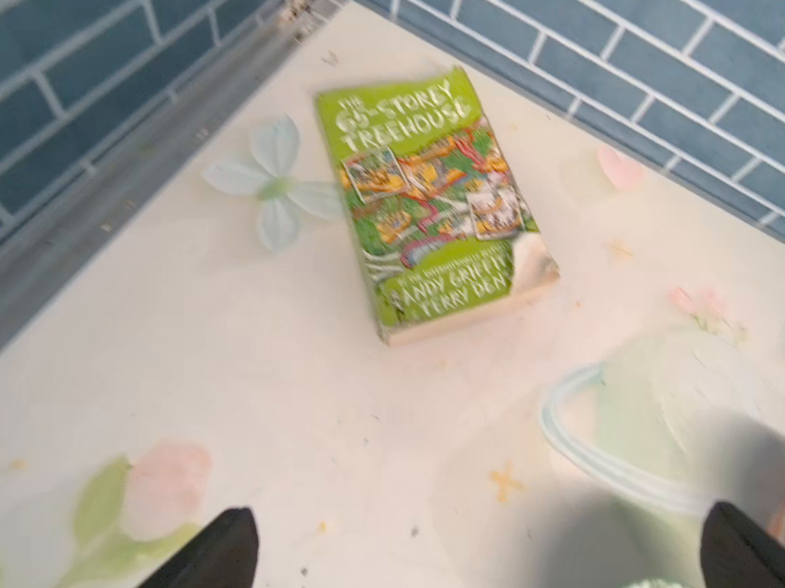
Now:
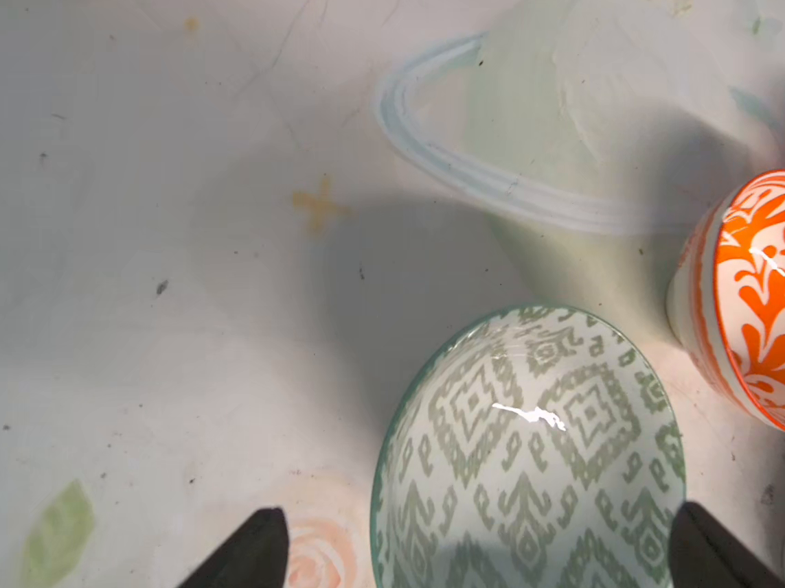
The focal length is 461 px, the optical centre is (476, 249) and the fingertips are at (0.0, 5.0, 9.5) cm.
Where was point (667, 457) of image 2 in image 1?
out of view
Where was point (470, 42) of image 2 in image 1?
[596, 368]
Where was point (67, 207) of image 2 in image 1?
[373, 473]
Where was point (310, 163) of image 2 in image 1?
[500, 451]
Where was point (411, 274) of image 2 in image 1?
[561, 537]
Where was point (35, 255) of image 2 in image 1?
[355, 503]
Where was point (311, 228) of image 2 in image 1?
[499, 497]
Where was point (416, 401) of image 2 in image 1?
out of view
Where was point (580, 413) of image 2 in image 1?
out of view
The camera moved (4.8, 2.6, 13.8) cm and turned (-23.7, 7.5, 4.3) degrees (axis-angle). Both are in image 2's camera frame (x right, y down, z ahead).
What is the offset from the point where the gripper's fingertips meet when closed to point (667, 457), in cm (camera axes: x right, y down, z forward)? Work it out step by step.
Match in image 1: out of view, so can't triangulate
Depth ≈ 17.8 cm
Right of the camera ≈ 7.4 cm
Down from the camera ≈ 7.5 cm
Offset = (right, down, depth) − fingertips = (7.4, 7.5, 17.8) − (0.0, 5.0, 9.5) = (7.4, 2.5, 8.3) cm
Between the fingers? no
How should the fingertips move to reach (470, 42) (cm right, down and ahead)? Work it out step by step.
Match in image 1: (596, 368)
Lens distortion: small, but non-square pixels can throw off triangulation
Depth ≈ 23.0 cm
Right of the camera ≈ -0.3 cm
Down from the camera ≈ -9.7 cm
Offset = (right, down, depth) − fingertips = (-0.3, -9.7, 23.0) − (0.0, 5.0, 9.5) = (-0.3, -14.7, 13.5) cm
Between the fingers? no
